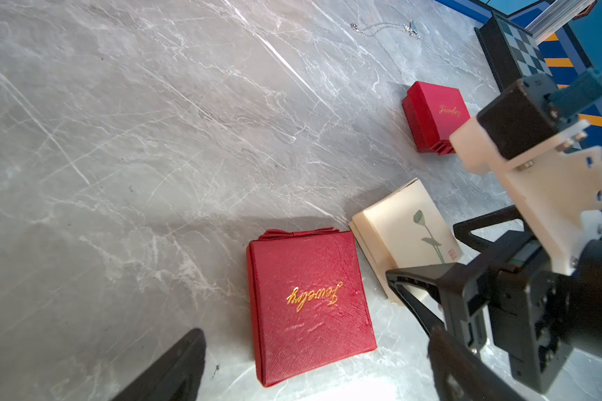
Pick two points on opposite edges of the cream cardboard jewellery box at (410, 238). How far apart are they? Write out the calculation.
Real span: about 9.0 cm
Endpoints: (369, 264), (443, 219)
Span in the image = sqrt((443 - 369)^2 + (264 - 219)^2) = 87 px
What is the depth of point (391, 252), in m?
0.211
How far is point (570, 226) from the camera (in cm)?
12.7
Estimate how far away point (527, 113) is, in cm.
11.7
